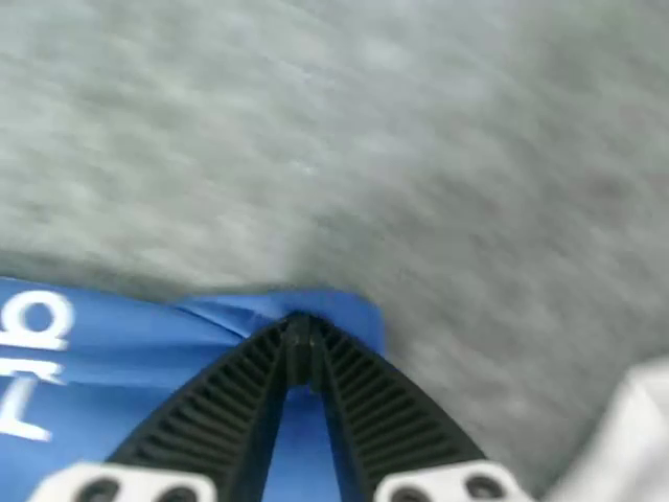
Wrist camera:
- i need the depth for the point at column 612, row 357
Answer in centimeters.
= 12.7
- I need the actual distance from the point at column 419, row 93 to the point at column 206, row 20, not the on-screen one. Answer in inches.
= 1.9
